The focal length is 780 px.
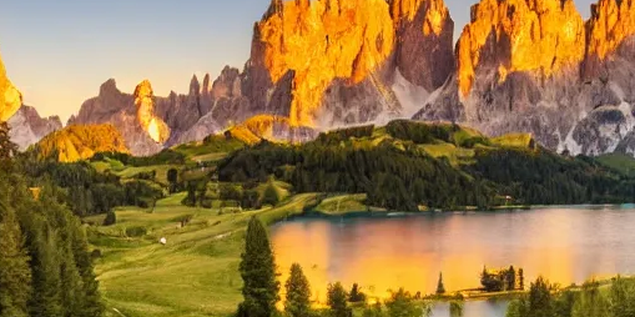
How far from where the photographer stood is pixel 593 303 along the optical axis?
4239cm

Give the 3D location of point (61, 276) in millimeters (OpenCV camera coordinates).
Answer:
(-22834, 10523, 68515)

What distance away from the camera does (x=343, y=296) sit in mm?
62510

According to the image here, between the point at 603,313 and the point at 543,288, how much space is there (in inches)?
154

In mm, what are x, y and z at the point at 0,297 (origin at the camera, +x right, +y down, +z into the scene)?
(-26224, 11512, 63258)

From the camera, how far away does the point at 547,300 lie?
146 ft

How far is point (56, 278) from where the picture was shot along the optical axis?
66.7 meters

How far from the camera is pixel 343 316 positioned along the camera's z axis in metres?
59.4

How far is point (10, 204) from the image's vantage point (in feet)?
240

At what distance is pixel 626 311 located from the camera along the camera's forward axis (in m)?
44.8

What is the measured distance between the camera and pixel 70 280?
67.5m

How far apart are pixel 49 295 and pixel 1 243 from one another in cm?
593

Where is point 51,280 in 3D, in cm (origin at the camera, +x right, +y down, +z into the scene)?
(-2300, 1053, 6638)

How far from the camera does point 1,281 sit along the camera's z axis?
63818 millimetres
